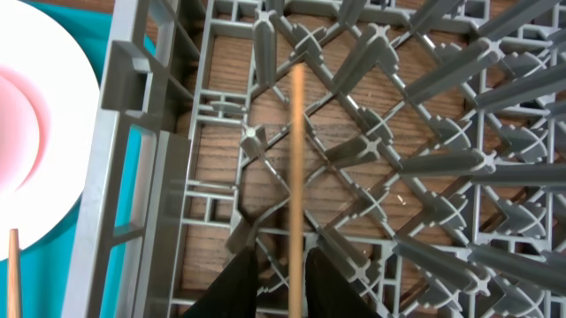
**Question:** Would the plate at (46, 67) be in the half of this photo touching the neighbouring image if the neighbour went on the right?
**Answer:** No

**Question:** To find the grey rack at (476, 276) in a copy of this photo rotated 180 degrees, should you look on the left or right?
**Answer:** Left

**Question:** If this photo were rotated 360 degrees, which side would the plate at (46, 67) be on, right or left?
**Answer:** Left

